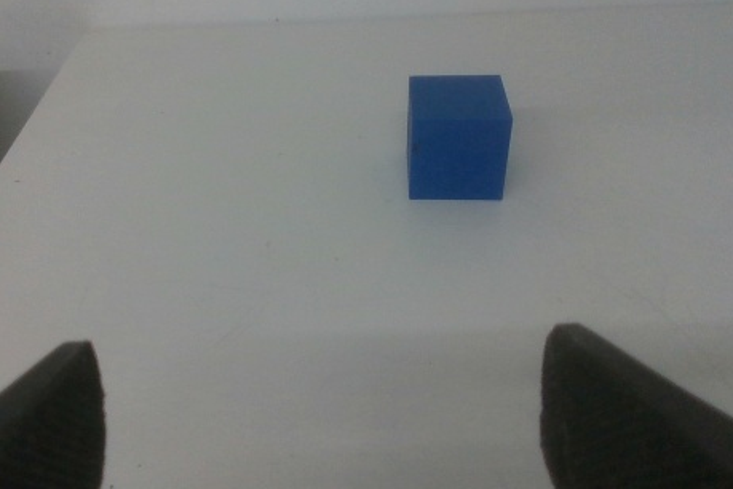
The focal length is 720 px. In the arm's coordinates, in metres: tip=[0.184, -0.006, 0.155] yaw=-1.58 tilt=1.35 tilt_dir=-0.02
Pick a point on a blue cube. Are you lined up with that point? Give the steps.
Blue cube: at (459, 111)
Going straight down, the gripper lands: below the picture
Error right in the picture ≈ 0.074 m
Error up in the picture ≈ 0.238 m
Picture right, in the arm's axes = (cos(yaw), sin(yaw)) = (cos(-1.58), sin(-1.58)) = (-0.009, -1.000)
Picture up, in the arm's axes = (-sin(yaw), cos(yaw)) = (1.000, -0.009)
Move = error right × picture right + error up × picture up = 0.074 × (-0.009, -1.000) + 0.238 × (1.000, -0.009) = (0.237, -0.076) m
Goal = tip + move = (0.184, -0.006) + (0.237, -0.076) = (0.421, -0.082) m
Length of the move = √(0.237² + (-0.076)²) = 0.249 m
Lined up (within 0.02 m)? 0.249 ≥ 0.02, so no
